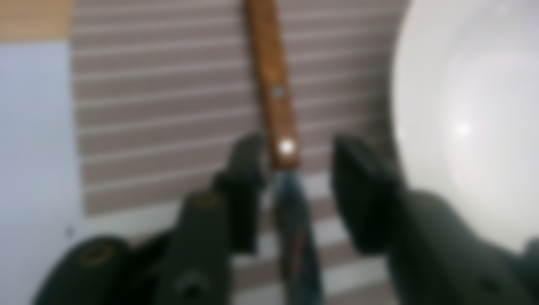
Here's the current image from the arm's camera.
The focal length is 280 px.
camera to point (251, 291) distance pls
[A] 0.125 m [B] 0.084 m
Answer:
A
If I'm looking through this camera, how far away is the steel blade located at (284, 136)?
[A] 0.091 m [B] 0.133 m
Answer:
B
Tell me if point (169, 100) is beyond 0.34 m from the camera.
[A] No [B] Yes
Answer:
A
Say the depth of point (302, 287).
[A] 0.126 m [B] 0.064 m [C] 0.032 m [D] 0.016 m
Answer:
A
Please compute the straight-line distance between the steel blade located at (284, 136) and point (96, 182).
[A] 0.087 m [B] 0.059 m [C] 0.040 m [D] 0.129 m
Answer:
A
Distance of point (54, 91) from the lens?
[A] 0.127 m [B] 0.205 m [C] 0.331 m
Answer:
A
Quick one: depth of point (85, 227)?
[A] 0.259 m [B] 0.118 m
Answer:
B
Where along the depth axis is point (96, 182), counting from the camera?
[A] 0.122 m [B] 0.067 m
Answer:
A
